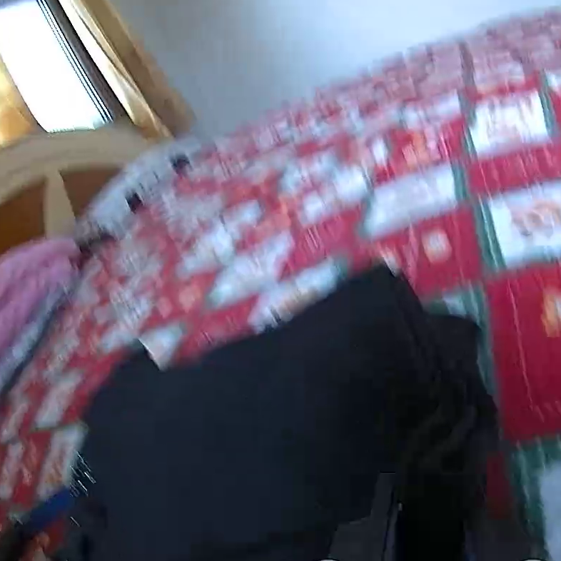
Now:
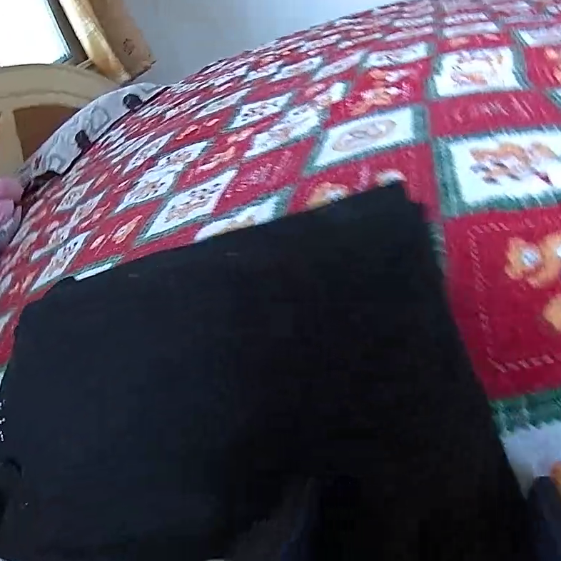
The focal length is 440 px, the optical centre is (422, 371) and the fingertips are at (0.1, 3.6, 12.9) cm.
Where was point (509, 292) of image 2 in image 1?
[546, 340]
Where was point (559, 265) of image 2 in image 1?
out of view
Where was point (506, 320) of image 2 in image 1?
[543, 366]
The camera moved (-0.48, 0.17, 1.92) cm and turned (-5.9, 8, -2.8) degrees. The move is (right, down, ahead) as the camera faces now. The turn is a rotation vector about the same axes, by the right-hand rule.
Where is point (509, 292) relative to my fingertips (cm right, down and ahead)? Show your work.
Match in image 1: (546, 340)
Lens distortion: too large to triangulate
Depth by eye: about 15.9 cm
Right of the camera = (x - centre x) * depth / focal length = (509 - 422) * 15.9 / 440 = 3.1 cm
Down from the camera = (y - centre y) * depth / focal length = (292 - 371) * 15.9 / 440 = -2.9 cm
From the fingertips = (right, down, depth) - fingertips = (3.1, -2.9, 15.9) - (0.1, 3.6, 12.9) = (3.0, -6.5, 3.0) cm
Between the fingers? no
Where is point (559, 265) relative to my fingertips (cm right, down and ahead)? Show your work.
Match in image 1: out of view, so can't triangulate
Depth by eye: about 16.0 cm
Right of the camera: about 5.3 cm
Down from the camera: about -4.1 cm
From the fingertips = (right, down, depth) - fingertips = (5.3, -4.1, 16.0) - (0.1, 3.6, 12.9) = (5.2, -7.7, 3.1) cm
Between the fingers? no
